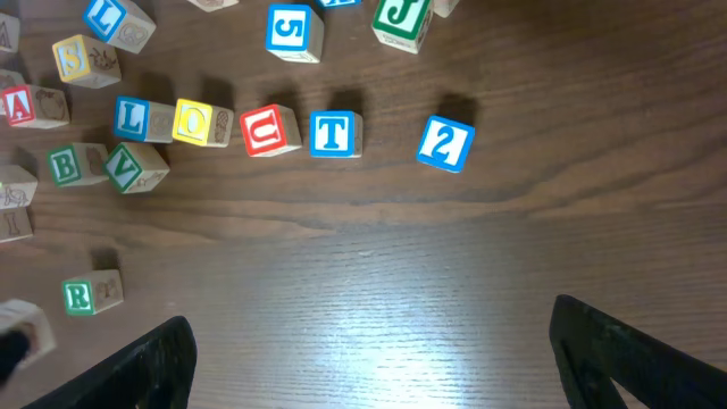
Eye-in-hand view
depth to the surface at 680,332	24 cm
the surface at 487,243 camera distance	26 cm
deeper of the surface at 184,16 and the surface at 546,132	the surface at 184,16
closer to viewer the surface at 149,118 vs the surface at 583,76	the surface at 583,76
